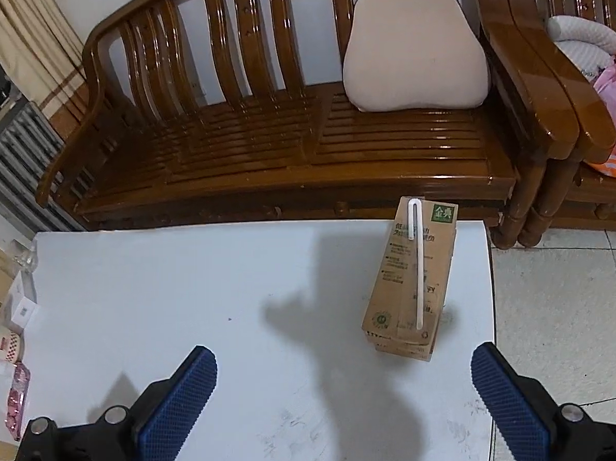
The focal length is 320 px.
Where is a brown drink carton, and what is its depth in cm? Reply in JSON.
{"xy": [412, 284], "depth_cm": 24.2}
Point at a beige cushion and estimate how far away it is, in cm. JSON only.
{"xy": [415, 56], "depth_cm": 72.1}
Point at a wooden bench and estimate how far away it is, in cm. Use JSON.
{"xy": [268, 133], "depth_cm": 88.7}
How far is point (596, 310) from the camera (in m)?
0.731
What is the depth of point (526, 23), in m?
0.599
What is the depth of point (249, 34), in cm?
85.9
